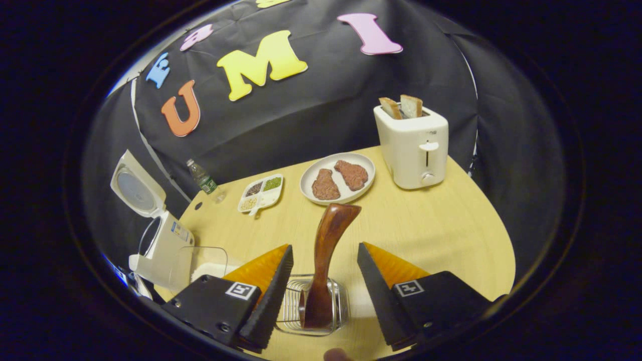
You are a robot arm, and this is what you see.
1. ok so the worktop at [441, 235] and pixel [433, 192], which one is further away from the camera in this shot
Pixel [433, 192] is the farther one.
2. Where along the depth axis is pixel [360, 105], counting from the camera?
Estimated at 507 mm.
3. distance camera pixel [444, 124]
The camera is 200 mm from pixel [444, 124].
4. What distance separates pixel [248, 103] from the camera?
It's 521 mm away.
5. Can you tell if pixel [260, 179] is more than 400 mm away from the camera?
yes
